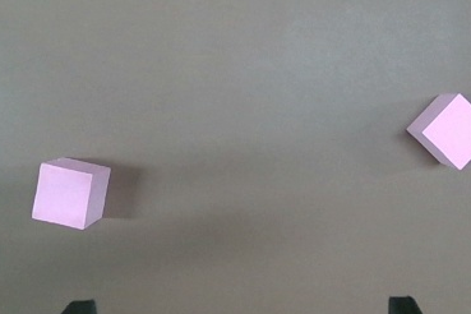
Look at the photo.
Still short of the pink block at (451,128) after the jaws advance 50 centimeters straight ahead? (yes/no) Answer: no
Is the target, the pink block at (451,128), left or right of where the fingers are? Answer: right
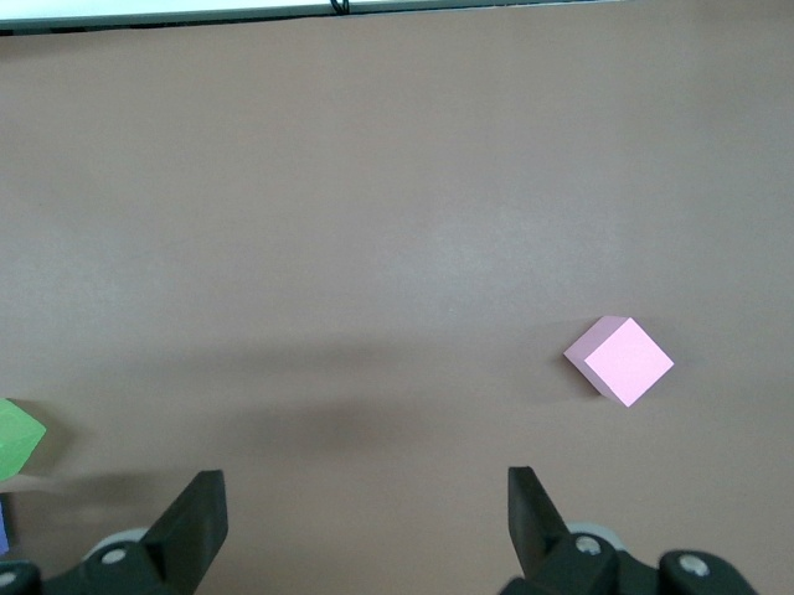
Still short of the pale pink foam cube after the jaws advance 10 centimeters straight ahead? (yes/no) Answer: yes
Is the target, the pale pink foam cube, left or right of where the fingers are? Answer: right
